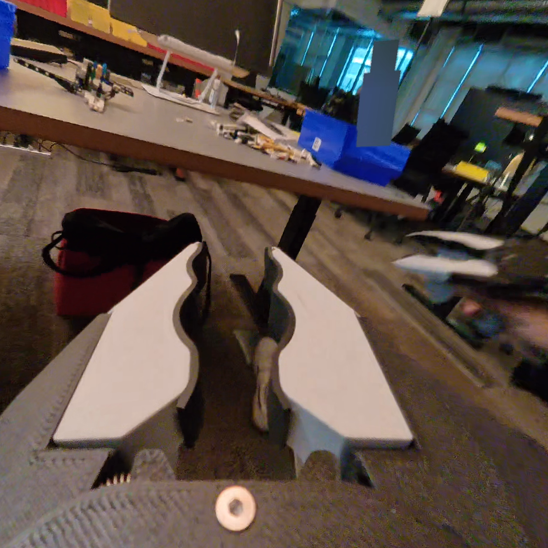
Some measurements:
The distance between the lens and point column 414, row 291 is 2.261 meters.
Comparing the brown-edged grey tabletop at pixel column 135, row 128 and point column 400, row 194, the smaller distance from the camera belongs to the brown-edged grey tabletop at pixel column 135, row 128.
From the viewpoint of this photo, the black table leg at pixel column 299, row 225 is 1.205 meters away.
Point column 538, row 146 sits 1.668 meters from the camera.
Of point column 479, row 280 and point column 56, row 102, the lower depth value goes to point column 479, row 280.
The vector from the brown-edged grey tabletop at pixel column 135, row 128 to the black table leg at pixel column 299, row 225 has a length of 0.738 meters.
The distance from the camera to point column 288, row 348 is 0.084 meters.
